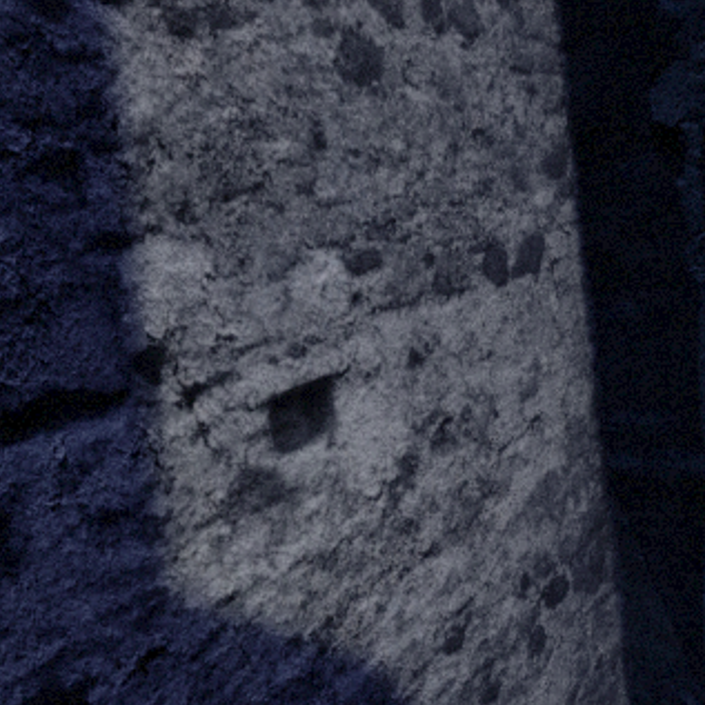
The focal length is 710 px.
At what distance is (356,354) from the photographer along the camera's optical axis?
209cm

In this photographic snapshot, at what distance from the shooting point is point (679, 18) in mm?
2779

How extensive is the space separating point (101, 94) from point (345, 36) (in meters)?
0.83

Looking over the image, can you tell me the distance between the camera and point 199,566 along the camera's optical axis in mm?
1659

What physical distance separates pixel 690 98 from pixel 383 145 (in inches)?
51.4

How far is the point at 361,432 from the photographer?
2.10 m

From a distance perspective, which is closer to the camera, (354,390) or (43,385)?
(43,385)

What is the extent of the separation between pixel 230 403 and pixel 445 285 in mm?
969

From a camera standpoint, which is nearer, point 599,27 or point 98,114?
point 98,114

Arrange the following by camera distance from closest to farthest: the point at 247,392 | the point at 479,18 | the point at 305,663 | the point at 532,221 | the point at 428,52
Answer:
the point at 247,392 < the point at 305,663 < the point at 428,52 < the point at 479,18 < the point at 532,221

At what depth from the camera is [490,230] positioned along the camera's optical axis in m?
2.62

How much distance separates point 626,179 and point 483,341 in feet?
3.22

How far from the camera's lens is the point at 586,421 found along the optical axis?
10.3 ft

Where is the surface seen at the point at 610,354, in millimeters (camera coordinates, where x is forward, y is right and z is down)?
(3205, 1091, 29)

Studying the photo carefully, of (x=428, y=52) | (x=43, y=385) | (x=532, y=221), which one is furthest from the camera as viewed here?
(x=532, y=221)

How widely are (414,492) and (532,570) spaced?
841 mm

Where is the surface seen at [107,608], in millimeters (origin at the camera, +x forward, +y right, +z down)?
(1477, -543, 567)

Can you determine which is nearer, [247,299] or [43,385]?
[43,385]

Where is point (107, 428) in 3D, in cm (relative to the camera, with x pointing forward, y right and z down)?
(150, -54, 17)

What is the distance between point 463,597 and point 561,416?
909mm

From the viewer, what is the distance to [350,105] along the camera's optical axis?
2102 mm

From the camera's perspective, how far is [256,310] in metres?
1.82

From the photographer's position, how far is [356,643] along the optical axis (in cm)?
206
